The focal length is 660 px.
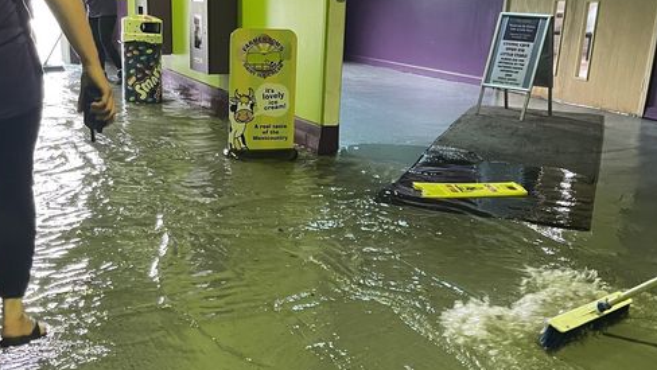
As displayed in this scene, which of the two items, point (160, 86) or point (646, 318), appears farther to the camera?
point (160, 86)

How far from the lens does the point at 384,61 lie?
28.3 ft

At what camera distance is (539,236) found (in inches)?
120

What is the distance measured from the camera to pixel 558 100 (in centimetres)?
660

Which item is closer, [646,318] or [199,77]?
[646,318]

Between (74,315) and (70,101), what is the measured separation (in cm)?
379

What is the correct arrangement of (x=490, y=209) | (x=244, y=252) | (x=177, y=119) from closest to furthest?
(x=244, y=252), (x=490, y=209), (x=177, y=119)

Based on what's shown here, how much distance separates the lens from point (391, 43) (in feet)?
27.8

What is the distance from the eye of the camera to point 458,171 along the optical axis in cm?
392

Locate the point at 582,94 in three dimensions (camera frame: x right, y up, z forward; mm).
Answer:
(2380, 855, 6358)

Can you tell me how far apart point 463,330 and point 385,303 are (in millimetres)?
287

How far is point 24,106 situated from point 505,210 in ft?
7.88

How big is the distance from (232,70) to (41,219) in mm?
1451

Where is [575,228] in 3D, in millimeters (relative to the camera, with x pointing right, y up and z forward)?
(1143, -197, 3168)

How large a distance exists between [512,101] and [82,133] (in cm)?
402

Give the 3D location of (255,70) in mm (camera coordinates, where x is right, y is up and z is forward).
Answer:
(-440, 684, 3899)

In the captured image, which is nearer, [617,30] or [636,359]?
[636,359]

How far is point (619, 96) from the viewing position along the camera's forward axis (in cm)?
607

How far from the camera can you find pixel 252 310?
7.40 ft

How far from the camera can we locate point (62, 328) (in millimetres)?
2068

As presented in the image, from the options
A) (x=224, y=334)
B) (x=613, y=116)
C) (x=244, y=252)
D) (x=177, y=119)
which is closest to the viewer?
(x=224, y=334)

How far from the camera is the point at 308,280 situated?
2494 mm

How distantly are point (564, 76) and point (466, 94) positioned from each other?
94cm
